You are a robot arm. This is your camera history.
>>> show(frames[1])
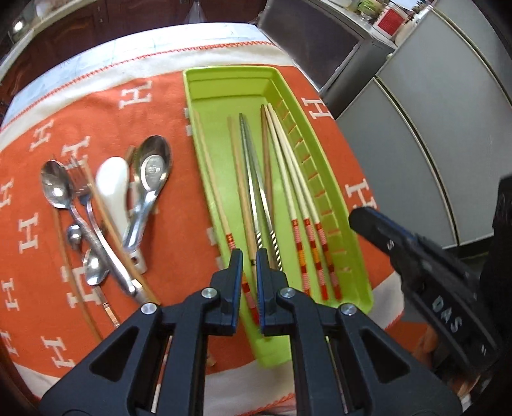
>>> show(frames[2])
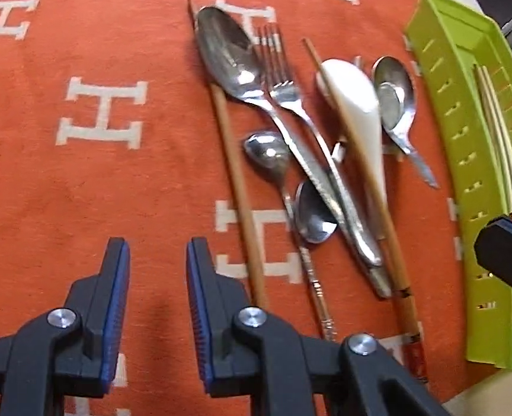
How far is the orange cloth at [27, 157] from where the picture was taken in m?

approx. 0.163 m

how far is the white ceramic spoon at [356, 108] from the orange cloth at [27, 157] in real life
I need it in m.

approx. 0.192 m

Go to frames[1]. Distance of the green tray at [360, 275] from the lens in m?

approx. 0.163 m

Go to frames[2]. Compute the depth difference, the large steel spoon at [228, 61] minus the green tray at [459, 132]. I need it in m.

approx. -0.039 m

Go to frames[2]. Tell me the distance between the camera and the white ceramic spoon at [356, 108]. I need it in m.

approx. 0.212 m

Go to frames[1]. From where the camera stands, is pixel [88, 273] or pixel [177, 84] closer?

pixel [88, 273]

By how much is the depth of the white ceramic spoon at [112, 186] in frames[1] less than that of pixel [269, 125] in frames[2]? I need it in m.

0.068 m

